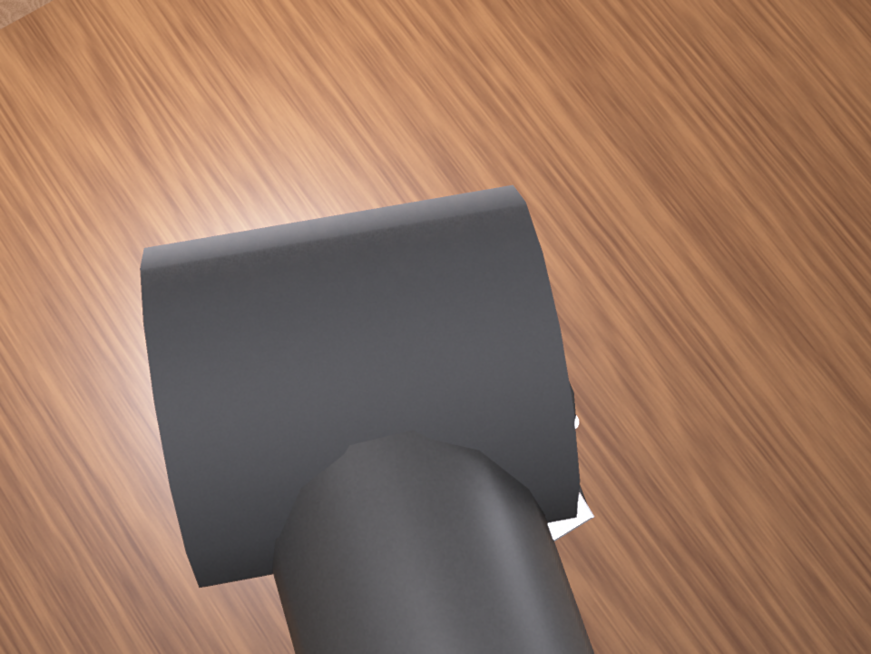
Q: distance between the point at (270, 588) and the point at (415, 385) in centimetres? 57.6 cm
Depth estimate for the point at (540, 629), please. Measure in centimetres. 25.7 cm
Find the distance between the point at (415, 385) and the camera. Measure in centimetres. 26.7 cm
